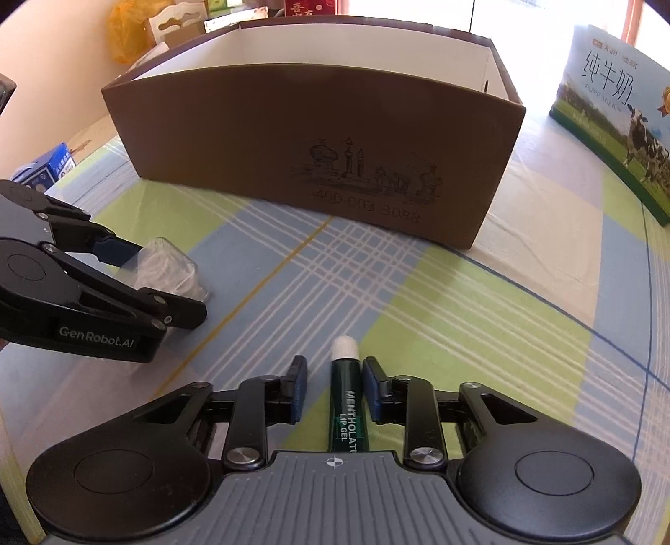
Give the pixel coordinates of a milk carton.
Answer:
[616, 113]

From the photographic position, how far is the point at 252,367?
17.4 centimetres

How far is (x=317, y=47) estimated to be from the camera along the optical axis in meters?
0.324

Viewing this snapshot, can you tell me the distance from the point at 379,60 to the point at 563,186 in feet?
0.887

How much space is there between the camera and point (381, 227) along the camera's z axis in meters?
0.235

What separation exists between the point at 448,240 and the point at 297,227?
0.114 m

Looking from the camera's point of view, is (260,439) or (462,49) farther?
(462,49)

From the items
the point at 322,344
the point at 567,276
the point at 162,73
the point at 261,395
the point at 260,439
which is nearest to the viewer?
the point at 260,439

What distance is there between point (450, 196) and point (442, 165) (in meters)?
0.024

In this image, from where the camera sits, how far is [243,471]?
0.175ft

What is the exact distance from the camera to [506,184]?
0.266 metres

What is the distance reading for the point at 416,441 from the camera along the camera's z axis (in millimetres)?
63

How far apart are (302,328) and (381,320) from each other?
0.049 m

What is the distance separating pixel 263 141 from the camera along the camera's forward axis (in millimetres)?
198

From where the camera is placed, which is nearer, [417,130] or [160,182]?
[417,130]

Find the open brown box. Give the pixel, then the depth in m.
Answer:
[251, 130], 0.193 m

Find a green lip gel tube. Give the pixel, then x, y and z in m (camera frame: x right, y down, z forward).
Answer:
(346, 403), at (0.005, 0.045, 0.120)

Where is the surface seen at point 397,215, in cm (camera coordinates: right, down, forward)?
(4.5, -5.3, 21.5)

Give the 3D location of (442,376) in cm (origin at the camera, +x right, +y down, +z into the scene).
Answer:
(6.3, 5.0, 17.0)

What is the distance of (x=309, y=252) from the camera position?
22.3 centimetres
